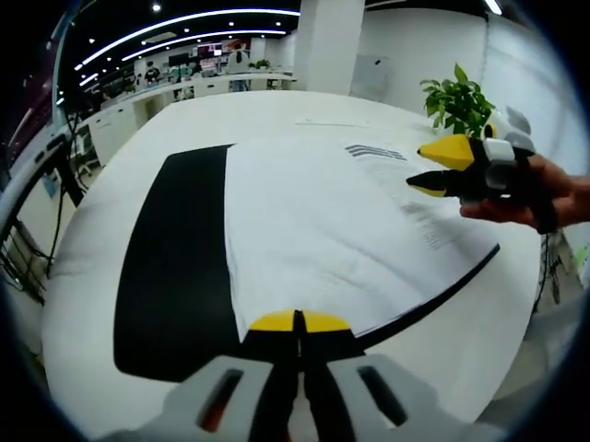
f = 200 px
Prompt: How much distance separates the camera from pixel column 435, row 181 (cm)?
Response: roughly 16.8 centimeters

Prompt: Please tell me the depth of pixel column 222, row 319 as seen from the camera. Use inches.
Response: roughly 4.5 inches

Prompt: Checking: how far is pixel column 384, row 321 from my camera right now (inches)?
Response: roughly 4.5 inches

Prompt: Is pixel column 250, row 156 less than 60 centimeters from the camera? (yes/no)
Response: yes

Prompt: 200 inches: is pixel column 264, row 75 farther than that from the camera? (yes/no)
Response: no

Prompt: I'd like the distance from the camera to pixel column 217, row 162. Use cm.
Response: roughly 25.4 centimeters

